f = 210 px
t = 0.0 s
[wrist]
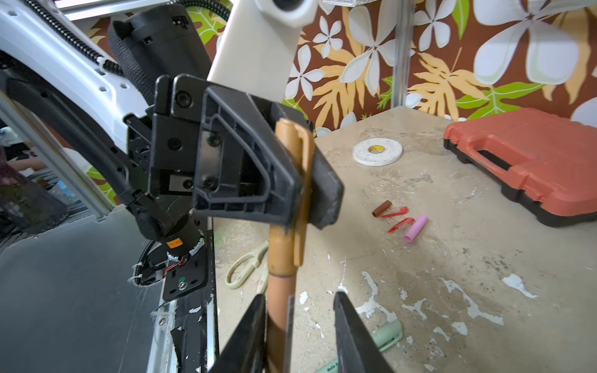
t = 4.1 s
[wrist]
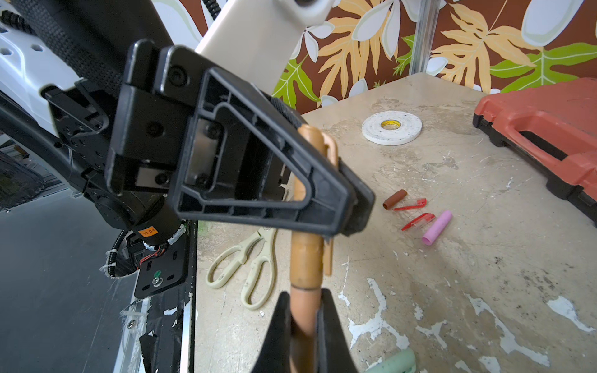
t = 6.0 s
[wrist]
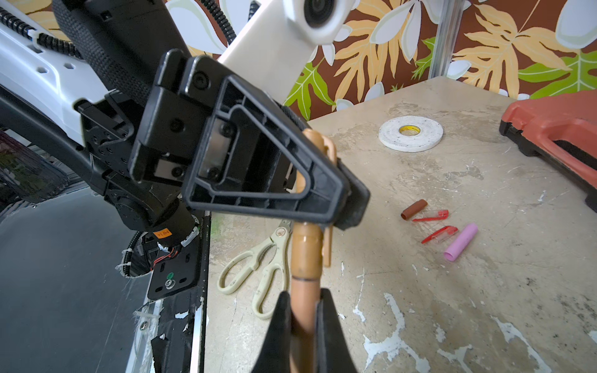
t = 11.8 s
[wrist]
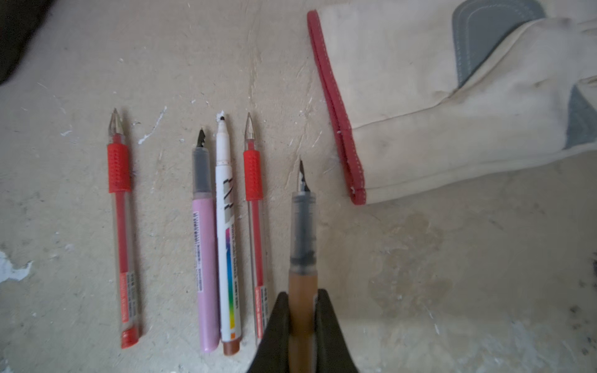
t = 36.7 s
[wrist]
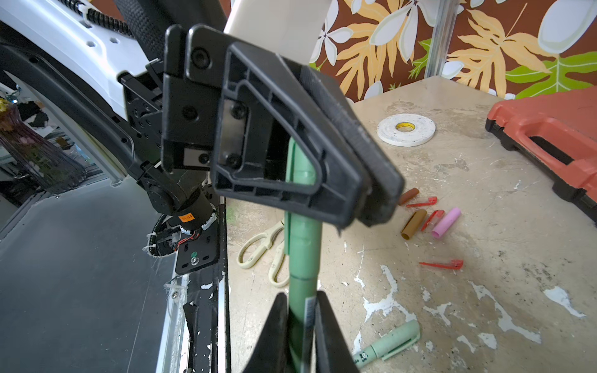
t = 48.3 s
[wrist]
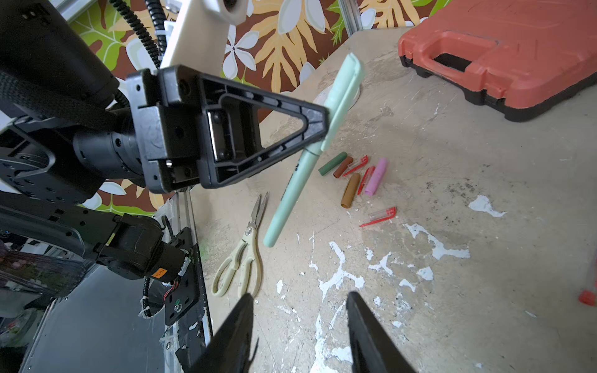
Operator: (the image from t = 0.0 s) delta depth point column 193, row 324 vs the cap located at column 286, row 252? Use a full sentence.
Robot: The extra depth of point column 193, row 324 over the cap located at column 286, row 252 is 23 cm.
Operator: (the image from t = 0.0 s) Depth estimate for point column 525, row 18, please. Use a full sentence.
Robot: Relative to the camera, point column 525, row 18 sits at a depth of 43 cm.
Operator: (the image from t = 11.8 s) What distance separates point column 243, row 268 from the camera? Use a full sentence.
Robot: The z-distance from the camera to point column 243, row 268 is 13 cm.
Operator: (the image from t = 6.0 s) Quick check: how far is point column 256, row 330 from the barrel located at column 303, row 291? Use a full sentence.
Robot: The segment joining point column 256, row 330 and the barrel located at column 303, row 291 has a length of 22 cm.
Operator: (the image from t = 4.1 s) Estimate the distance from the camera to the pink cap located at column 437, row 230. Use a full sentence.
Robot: The camera is separated from the pink cap located at column 437, row 230 by 27 cm.
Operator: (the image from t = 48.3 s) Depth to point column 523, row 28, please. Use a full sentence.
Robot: The distance between the camera and point column 523, row 28 comes out to 27 cm.
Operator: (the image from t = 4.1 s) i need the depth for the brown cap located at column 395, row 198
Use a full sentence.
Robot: The brown cap located at column 395, row 198 is at a depth of 33 cm.
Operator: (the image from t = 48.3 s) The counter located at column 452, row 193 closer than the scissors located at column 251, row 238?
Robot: Yep.
